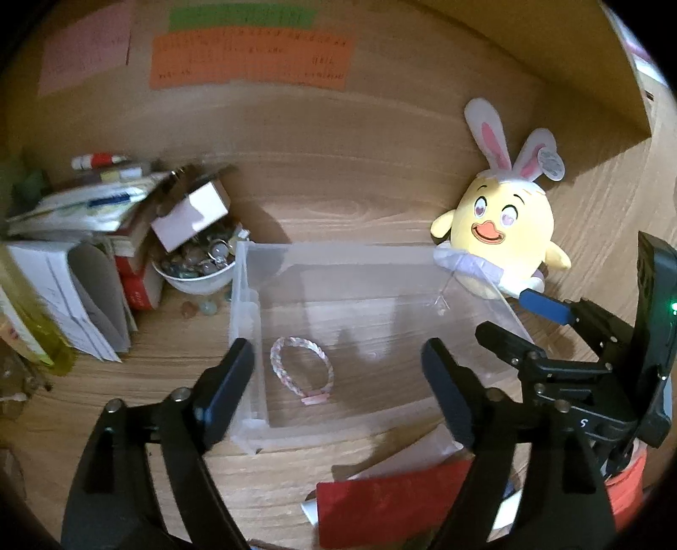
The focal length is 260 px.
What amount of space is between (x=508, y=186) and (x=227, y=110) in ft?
1.112

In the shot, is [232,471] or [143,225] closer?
[232,471]

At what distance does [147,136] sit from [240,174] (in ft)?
0.403

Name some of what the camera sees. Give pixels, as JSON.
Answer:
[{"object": "braided bracelet", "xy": [301, 371]}]

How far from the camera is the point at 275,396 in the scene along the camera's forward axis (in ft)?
0.647

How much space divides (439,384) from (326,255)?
0.173 metres

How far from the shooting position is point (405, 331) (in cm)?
27.8

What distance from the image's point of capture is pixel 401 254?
0.868 feet

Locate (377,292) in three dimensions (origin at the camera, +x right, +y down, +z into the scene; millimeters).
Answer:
(46, 22, 300)

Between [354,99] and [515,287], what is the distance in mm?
285

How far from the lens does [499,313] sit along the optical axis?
236 mm

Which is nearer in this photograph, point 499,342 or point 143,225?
point 499,342

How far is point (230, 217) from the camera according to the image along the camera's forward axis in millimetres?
270

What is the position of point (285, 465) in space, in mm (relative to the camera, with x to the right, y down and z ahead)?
(-40, 146, 156)

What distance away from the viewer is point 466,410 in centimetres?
6.5

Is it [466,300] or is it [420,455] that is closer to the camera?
[420,455]

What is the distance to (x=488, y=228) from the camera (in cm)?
28.6

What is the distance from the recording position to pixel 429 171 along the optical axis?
0.330 meters
